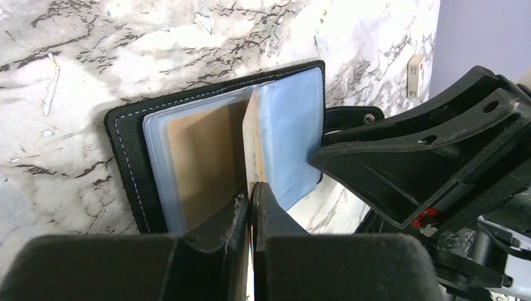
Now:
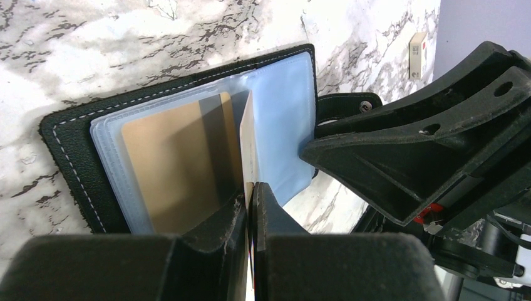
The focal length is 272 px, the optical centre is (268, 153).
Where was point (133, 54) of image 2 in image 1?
[178, 62]
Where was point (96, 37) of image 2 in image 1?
[151, 46]
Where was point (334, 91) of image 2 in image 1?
[339, 104]
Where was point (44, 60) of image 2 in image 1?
[111, 64]
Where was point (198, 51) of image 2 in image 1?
[228, 62]
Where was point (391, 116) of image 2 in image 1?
[392, 128]
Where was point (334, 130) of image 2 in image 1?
[340, 138]
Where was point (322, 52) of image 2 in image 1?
[331, 69]
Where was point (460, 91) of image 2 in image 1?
[454, 108]
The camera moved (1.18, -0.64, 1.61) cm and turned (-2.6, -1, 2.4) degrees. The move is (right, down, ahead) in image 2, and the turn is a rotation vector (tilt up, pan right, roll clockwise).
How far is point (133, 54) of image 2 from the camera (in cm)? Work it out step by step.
Same point in image 1: (178, 62)
Lens distortion: small
With the camera's turn undone = (178, 62) rotated by (2.6, 1, -2.4) degrees = (178, 52)
Parallax in x = 178 - 133 = 45 px
Pixels from centre = 178 - 268 = -90 px
Depth = (focal length * move right - pixels from centre * move ahead) / parallax = (272 * 1.18 - (-90) * 1.61) / 45 = (320.96 - (-144.9)) / 45 = 465.86 / 45 = 10.4 cm
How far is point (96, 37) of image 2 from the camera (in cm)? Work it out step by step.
Same point in image 1: (151, 46)
Lens distortion: small
With the camera's turn undone = (151, 46) rotated by (2.6, 1, -2.4) degrees = (150, 37)
Parallax in x = 150 - 96 = 54 px
Pixels from centre = 150 - 268 = -118 px
Depth = (focal length * move right - pixels from centre * move ahead) / parallax = (272 * 1.18 - (-118) * 1.61) / 54 = (320.96 - (-189.98)) / 54 = 510.94 / 54 = 9.5 cm
